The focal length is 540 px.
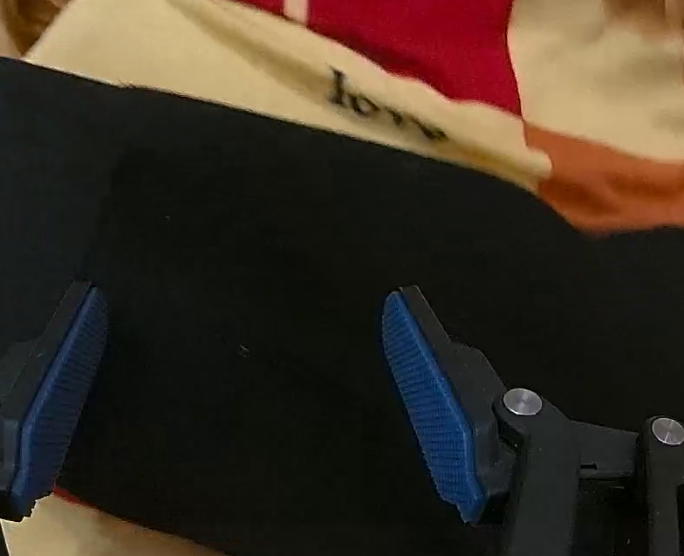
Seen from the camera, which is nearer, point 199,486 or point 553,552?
point 553,552

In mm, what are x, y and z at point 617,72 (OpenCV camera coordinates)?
(173, -112, 280)

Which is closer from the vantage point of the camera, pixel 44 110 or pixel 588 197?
pixel 44 110

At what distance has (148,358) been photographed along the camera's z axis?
133 mm

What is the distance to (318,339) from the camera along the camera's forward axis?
0.148 m

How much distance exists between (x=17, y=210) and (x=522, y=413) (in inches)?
5.42

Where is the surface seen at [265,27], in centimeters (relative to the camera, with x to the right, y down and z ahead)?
(-3.3, -11.3, 22.3)

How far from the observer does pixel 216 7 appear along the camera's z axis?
219mm

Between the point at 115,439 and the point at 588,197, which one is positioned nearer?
the point at 115,439

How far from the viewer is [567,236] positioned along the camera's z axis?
0.186m

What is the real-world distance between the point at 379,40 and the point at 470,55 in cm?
5.1

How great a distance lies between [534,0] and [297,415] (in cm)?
25.8

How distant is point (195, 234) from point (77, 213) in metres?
0.035

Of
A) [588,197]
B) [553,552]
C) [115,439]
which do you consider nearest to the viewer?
[553,552]

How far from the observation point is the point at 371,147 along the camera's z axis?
171mm

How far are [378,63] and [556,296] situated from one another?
0.136 meters

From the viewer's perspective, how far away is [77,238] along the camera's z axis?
5.35 inches

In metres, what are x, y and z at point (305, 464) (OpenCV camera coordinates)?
(-0.008, 0.051, 0.139)

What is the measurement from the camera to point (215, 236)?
5.78 inches

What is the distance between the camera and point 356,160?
167mm

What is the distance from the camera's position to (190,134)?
0.154 m

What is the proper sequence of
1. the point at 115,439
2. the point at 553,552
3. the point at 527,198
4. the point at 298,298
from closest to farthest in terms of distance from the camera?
the point at 553,552 < the point at 115,439 < the point at 298,298 < the point at 527,198

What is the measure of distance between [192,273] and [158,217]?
1.9 centimetres
